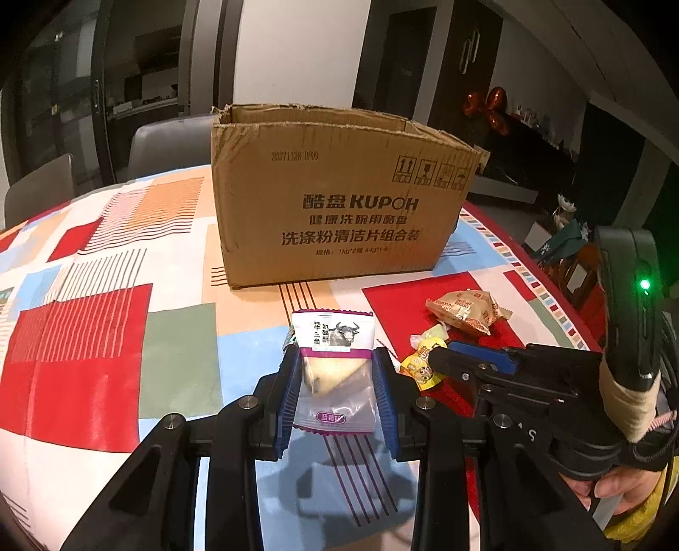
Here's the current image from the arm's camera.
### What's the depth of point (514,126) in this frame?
77.6 inches.

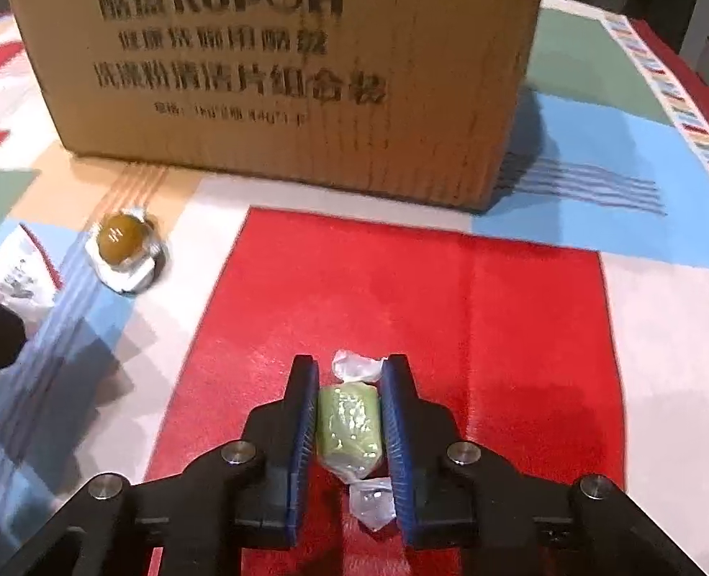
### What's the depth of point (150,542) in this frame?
2.6 inches.

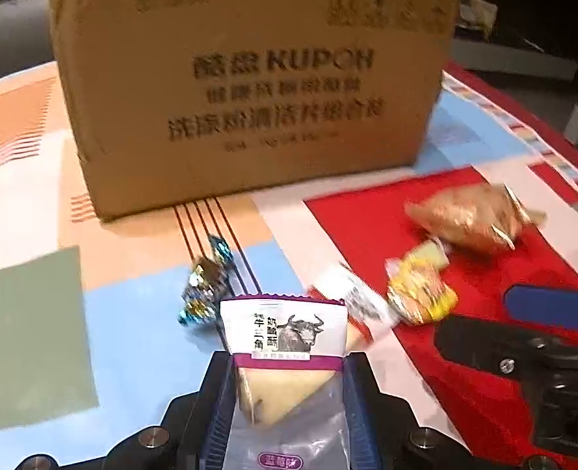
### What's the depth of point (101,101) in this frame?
6.9 inches.

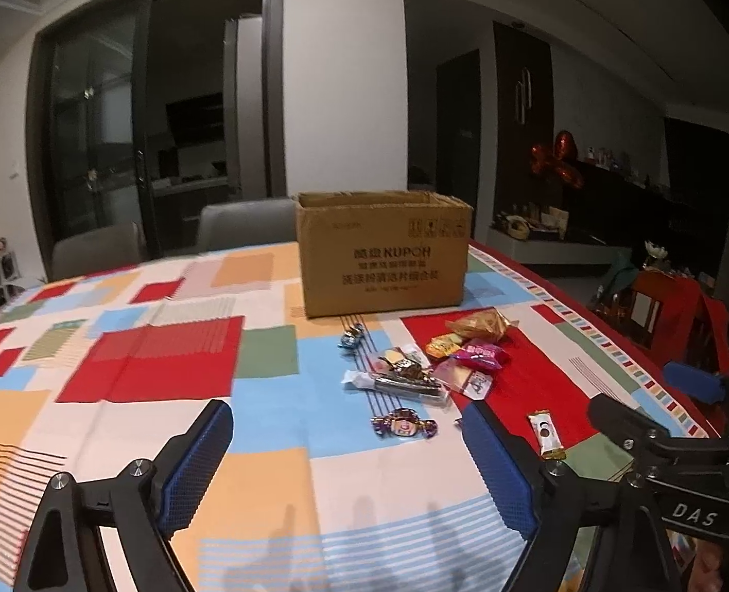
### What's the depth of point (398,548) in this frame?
6.2 inches.

